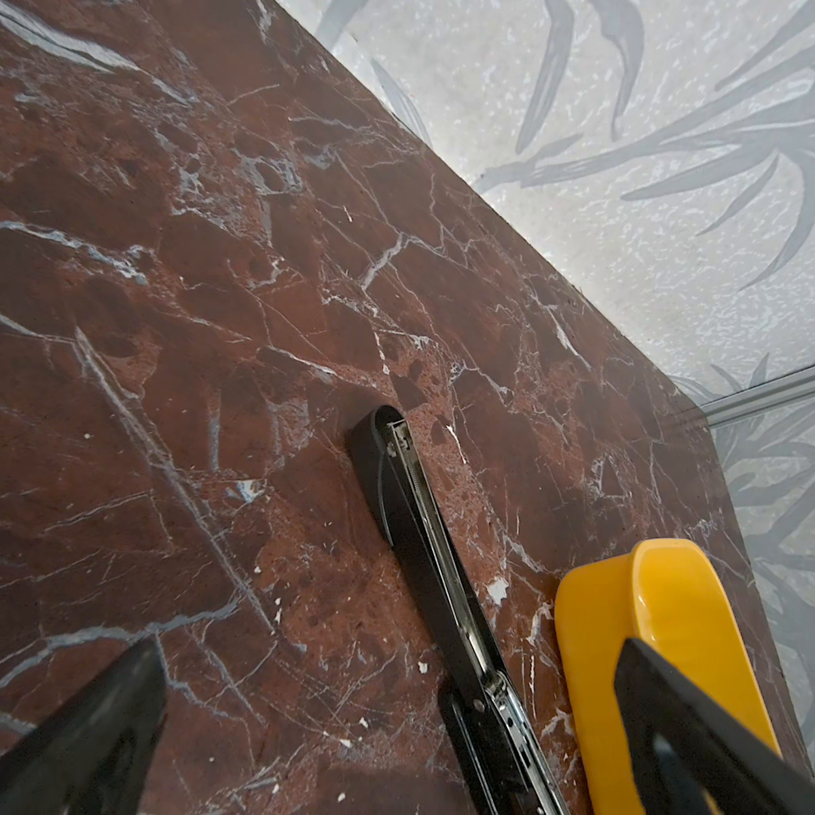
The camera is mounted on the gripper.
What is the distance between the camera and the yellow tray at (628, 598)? 0.269 meters
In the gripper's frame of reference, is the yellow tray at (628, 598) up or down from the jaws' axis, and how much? down: 0.128 meters
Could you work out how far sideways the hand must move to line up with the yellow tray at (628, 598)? right: 0.144 meters
